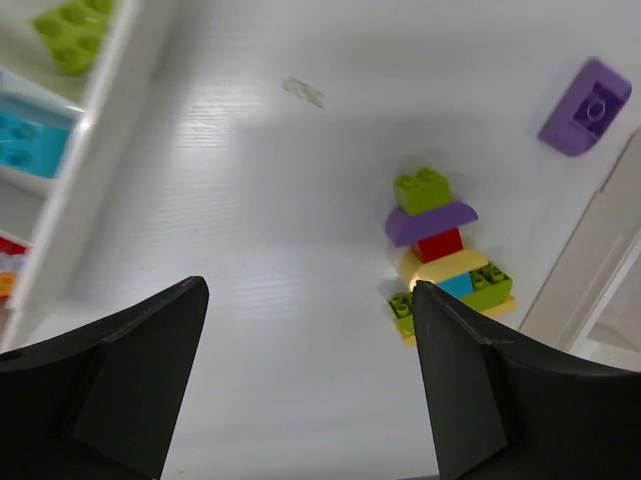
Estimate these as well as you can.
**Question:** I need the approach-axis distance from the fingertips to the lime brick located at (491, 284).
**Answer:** 90 millimeters

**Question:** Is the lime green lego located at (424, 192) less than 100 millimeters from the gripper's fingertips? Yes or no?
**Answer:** No

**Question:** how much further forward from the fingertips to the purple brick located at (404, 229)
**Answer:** 105 millimeters

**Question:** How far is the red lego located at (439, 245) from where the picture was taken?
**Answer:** 289 millimeters

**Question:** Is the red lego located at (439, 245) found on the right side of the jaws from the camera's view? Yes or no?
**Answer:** Yes

